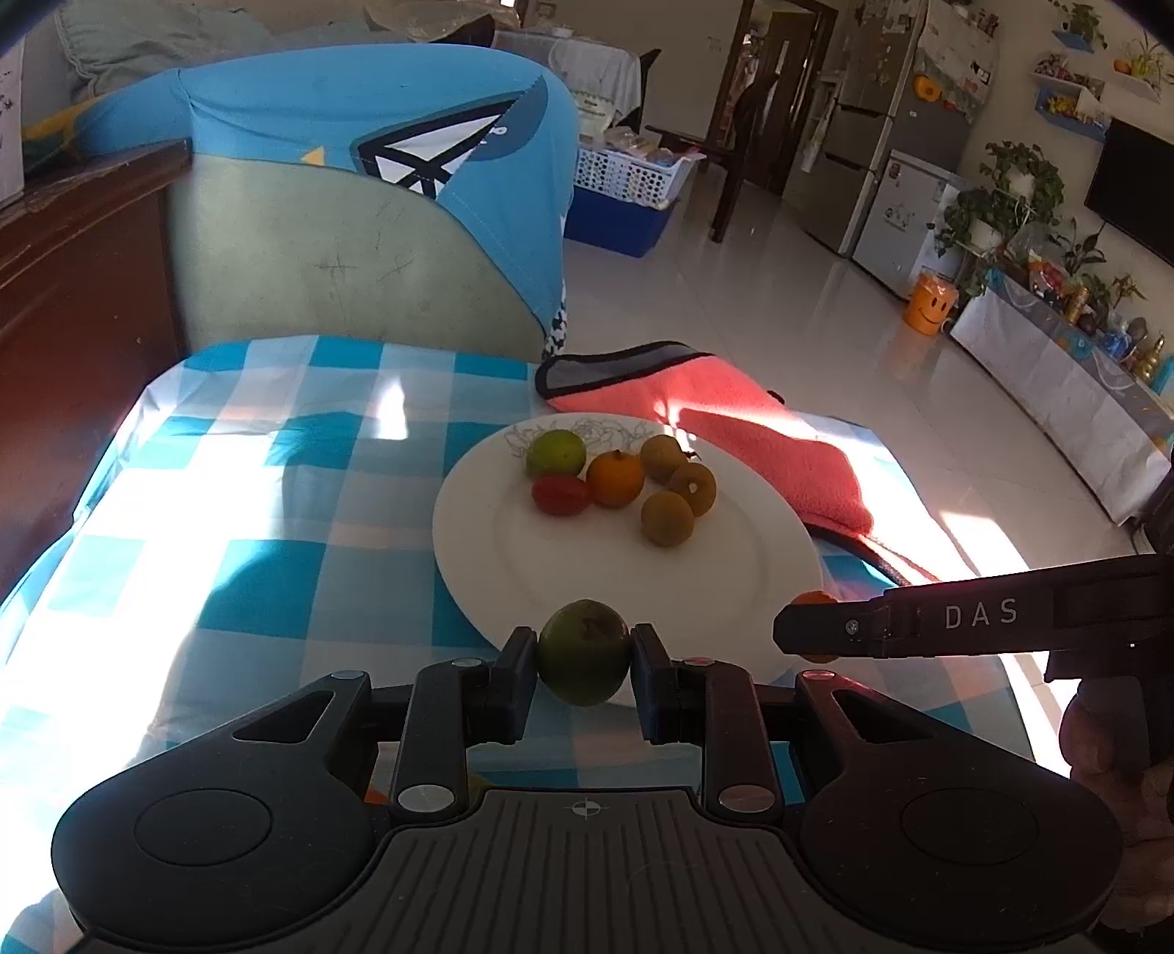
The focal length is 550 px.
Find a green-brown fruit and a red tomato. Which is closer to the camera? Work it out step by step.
Green-brown fruit: at (585, 649), depth ≈ 13.2 cm
Red tomato: at (560, 494), depth ≈ 28.0 cm
Comparison: 13.2 < 28.0
Closer: green-brown fruit
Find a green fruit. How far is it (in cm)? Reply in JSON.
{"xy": [555, 453], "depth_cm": 28.9}
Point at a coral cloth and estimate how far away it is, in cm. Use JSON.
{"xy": [734, 434], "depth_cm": 35.5}
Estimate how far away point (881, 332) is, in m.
1.817
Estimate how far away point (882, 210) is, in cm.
226.4
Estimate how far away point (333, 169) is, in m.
0.292
